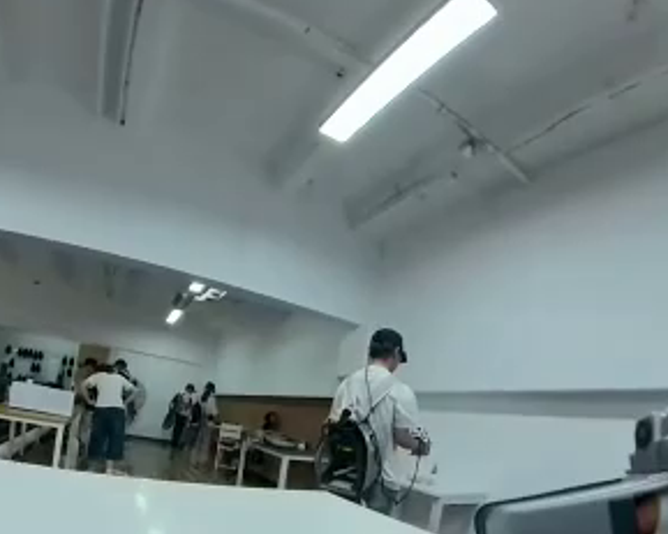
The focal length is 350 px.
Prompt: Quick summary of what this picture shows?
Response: A low, upward-tilted view of a bright workshop-like room with several people standing around tables.

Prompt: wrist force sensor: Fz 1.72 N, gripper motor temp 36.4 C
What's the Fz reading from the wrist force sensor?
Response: The wrist force sensor reads an Fz of 1.72 N.

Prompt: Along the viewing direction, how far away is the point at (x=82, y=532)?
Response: 0.12m

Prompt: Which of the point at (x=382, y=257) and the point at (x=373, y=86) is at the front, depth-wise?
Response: the point at (x=373, y=86)

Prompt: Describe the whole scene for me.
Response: It's a large indoor room with pale walls, exposed ceiling fixtures and long ceiling lights. Someone with a backpack stands facing away near the middle, and a few more people are gathered further back on the left around some tables. A pale surface runs along the bottom of the view, with part of a dark-edged object at the lower right.

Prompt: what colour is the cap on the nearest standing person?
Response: Black

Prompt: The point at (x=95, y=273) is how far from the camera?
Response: 4.20m

